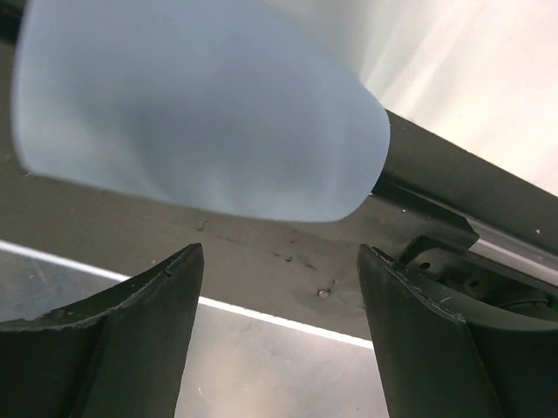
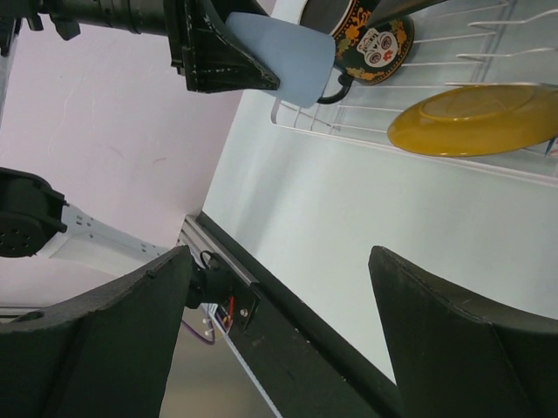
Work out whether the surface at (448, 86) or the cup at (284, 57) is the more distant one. The surface at (448, 86)
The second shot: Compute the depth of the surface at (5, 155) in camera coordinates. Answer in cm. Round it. 66 cm
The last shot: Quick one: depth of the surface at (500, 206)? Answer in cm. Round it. 33 cm
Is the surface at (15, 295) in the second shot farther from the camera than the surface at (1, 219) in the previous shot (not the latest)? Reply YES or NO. YES
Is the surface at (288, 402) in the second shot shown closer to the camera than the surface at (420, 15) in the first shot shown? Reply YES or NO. NO
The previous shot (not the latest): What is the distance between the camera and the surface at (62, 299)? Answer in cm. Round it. 23 cm
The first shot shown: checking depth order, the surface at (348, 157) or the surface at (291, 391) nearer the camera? The surface at (348, 157)
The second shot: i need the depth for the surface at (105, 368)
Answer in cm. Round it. 8 cm
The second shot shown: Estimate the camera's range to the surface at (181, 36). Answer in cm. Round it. 29 cm
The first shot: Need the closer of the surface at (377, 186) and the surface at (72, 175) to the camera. The surface at (72, 175)
